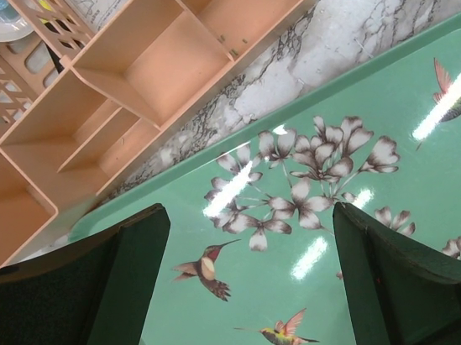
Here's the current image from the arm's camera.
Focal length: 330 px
### Looking down the gripper's axis, how far ahead of the tips is the green floral tray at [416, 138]? Reply in plain English.
Approximately 11.8 centimeters.

### Is the green floral tray found on the right side of the jaws from the camera's view? (Y/N)
Y

